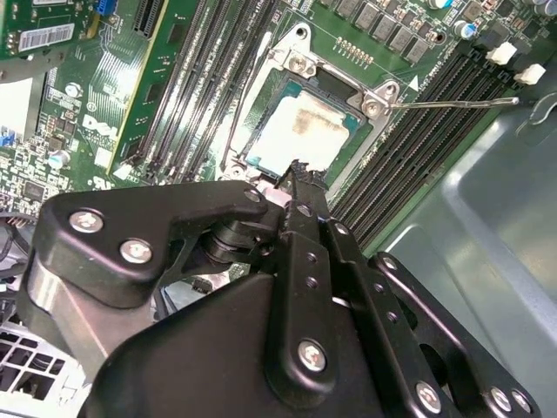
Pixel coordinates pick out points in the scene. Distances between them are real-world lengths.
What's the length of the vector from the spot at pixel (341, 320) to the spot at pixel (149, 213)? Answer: That's roughly 53 mm.
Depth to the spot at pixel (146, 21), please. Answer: Depth: 159 mm.
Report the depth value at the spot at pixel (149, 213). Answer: 80 mm, roughly.
